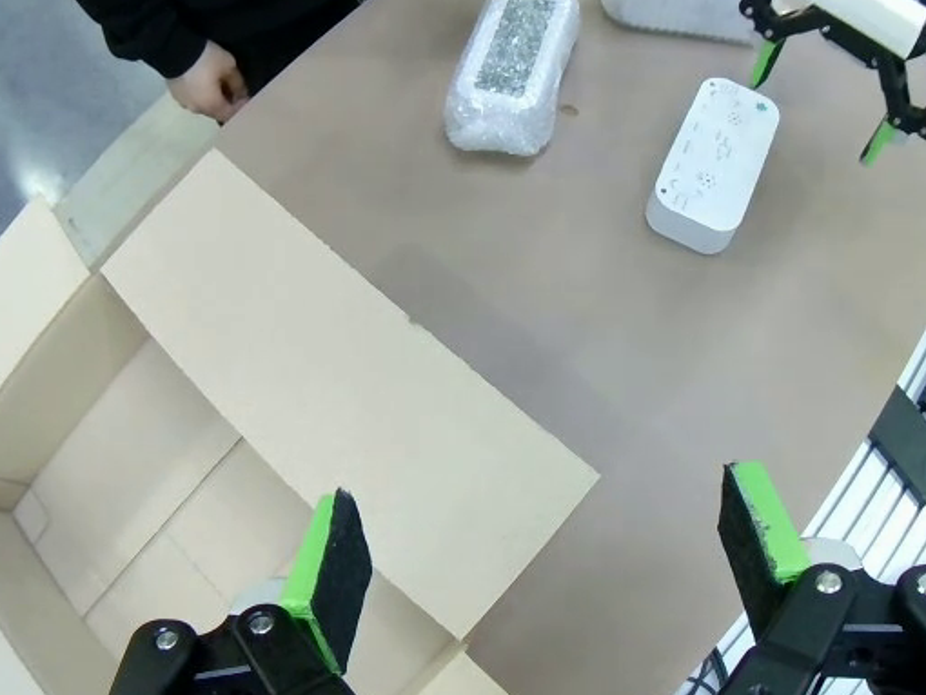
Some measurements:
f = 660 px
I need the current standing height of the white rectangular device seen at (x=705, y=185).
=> 48 millimeters
